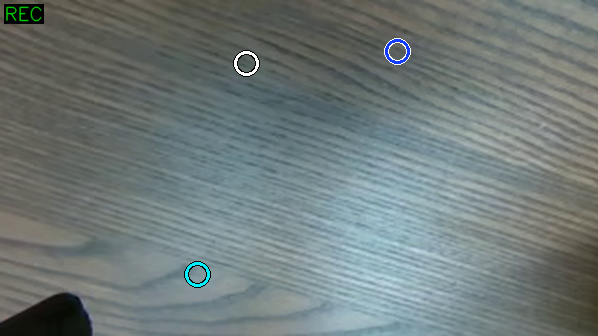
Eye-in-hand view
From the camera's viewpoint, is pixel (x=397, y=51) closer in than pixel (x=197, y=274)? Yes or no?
yes
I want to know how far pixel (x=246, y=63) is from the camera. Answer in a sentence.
Along the camera's viewing axis, pixel (x=246, y=63) is 22.5 centimeters out.
